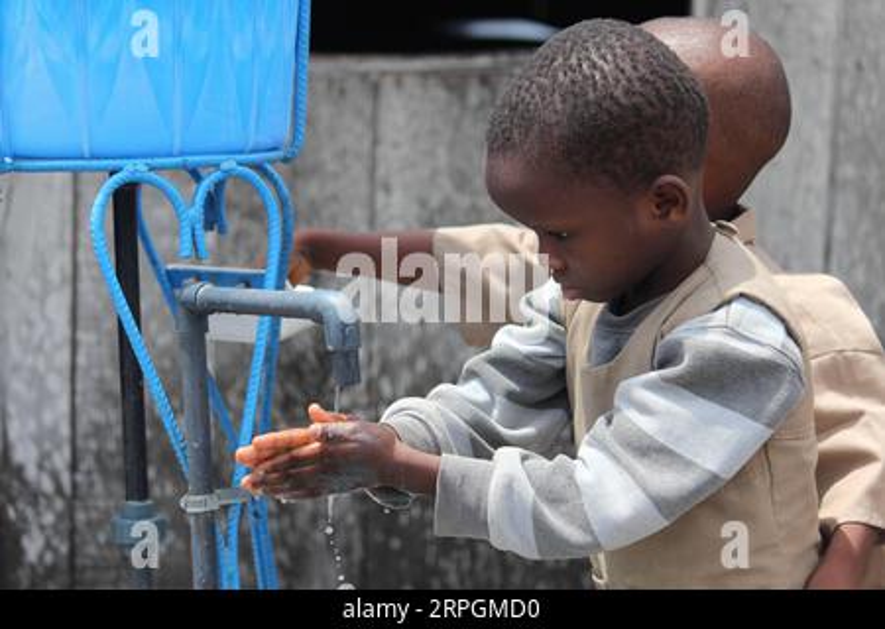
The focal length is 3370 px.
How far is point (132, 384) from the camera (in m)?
2.86
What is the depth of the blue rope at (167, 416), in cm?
284.1
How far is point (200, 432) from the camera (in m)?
2.78
